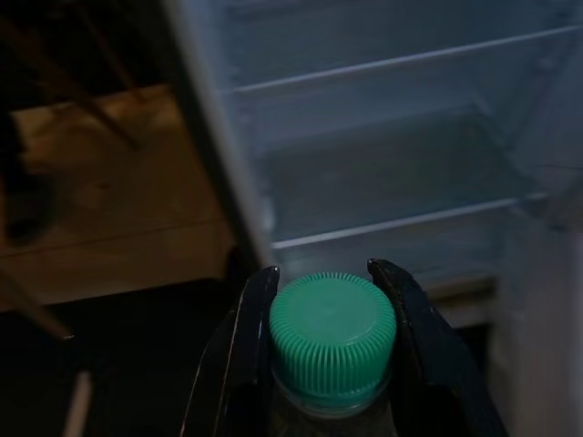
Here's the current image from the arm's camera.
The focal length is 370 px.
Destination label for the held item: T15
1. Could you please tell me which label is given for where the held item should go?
T15
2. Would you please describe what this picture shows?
A dark gripper holds something with a ribbed green cap in front of an open, empty-looking fridge in a dimly lit room.
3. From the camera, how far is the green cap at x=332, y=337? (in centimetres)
Roughly 7.3 centimetres.
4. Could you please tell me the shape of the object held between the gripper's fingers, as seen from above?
Round
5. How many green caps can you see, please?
Just one
